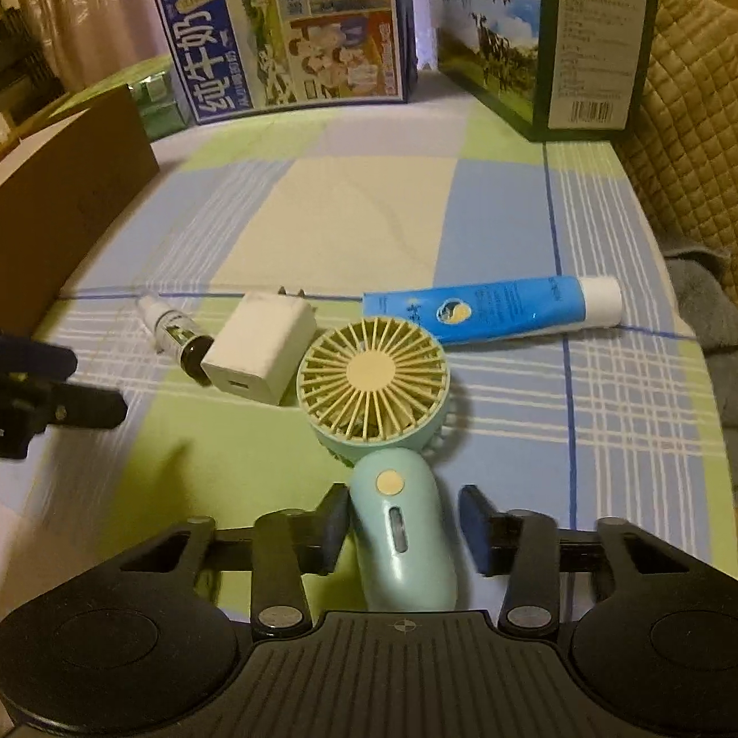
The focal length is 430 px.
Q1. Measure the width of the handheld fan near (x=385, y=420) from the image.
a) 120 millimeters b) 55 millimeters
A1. b

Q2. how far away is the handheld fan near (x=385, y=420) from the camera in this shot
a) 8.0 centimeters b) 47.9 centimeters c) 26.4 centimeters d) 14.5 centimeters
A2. d

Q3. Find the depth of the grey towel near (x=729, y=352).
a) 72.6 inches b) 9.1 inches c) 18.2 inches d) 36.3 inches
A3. c

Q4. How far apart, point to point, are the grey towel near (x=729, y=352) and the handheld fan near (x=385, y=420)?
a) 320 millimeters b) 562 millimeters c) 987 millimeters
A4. b

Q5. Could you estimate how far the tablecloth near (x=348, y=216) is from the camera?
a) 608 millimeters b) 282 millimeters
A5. b

